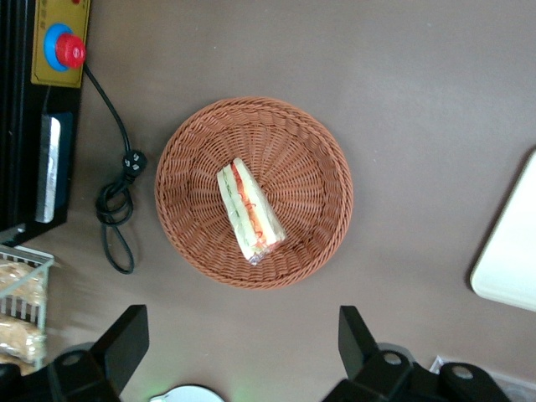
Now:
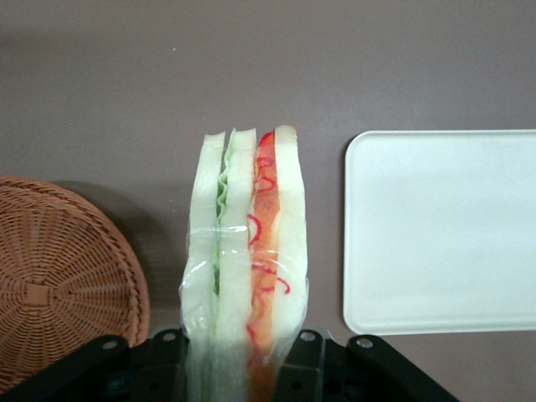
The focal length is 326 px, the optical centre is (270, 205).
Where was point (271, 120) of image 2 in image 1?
[480, 109]
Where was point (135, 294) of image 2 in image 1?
[344, 217]
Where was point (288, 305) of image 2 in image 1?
moved
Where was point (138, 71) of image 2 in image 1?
[391, 37]
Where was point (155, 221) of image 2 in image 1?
[357, 164]
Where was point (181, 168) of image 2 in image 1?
[393, 128]
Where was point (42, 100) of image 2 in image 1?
[305, 41]
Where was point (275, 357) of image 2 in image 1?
moved
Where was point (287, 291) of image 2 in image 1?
moved
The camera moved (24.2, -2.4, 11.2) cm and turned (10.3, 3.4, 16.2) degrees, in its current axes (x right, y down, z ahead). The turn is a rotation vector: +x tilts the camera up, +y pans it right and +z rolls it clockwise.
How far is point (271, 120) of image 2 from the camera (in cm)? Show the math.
In image 1: (480, 109)
Lens distortion: small
Without the rotation = (480, 109) rotated by (-10.3, -3.4, -16.2) degrees = (421, 124)
Shift in x = 421 − 271 = 150 px
Pixels from centre = 421 − 270 = 151 px
Depth = (focal length × move right − pixels from centre × move ahead) ÷ shift = (326 × 24.2 − 151 × 11.2) ÷ 150 = (7889.2 − 1691.2) ÷ 150 = 6198 ÷ 150 = 41.3 cm
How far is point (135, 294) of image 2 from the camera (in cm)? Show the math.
In image 1: (344, 217)
Lens distortion: small
Without the rotation = (344, 217) rotated by (-10.3, -3.4, -16.2) degrees = (334, 257)
Shift in x = 334 − 135 = 199 px
Pixels from centre = 334 − 270 = 64 px
Depth = (focal length × move right − pixels from centre × move ahead) ÷ shift = (326 × 24.2 − 64 × 11.2) ÷ 199 = (7889.2 − 716.8) ÷ 199 = 7172.4 ÷ 199 = 36.0 cm
